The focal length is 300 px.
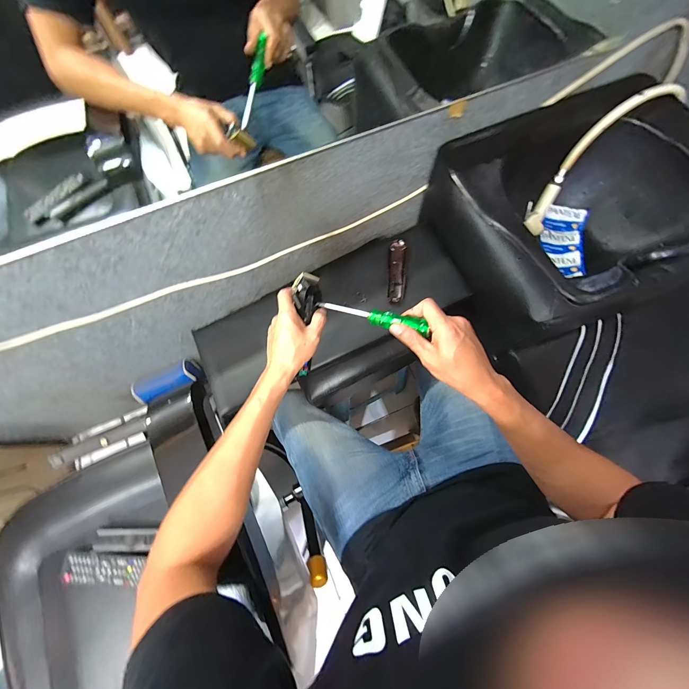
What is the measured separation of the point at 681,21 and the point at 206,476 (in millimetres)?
1105

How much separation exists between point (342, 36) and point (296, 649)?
1826mm

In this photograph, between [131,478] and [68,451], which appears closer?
[131,478]

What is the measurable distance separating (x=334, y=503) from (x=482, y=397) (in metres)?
0.36

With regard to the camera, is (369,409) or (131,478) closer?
(131,478)

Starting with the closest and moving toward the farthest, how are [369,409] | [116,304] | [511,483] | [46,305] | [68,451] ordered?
[511,483] < [46,305] < [116,304] < [68,451] < [369,409]

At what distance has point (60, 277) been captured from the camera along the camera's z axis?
514 mm

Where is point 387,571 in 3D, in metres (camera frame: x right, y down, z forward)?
(0.051, 0.269, 0.350)

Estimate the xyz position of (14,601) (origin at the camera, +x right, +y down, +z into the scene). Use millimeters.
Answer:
(-601, 467, 538)

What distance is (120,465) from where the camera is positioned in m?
0.65

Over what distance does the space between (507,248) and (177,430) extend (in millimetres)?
623

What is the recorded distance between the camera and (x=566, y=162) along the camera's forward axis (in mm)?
650

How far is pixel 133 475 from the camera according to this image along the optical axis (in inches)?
25.31

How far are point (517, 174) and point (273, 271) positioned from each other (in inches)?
23.52

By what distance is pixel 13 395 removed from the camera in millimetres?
758

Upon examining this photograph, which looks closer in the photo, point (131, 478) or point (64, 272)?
point (64, 272)

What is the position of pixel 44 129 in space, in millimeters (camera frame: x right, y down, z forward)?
(-884, -634, 870)

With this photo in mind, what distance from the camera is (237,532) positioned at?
1.197 ft

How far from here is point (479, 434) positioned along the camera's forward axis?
595 mm

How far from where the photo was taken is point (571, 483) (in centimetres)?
36.3

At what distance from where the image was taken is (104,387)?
3.005ft

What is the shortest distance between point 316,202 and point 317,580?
697 mm

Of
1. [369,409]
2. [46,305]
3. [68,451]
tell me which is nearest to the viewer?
[46,305]
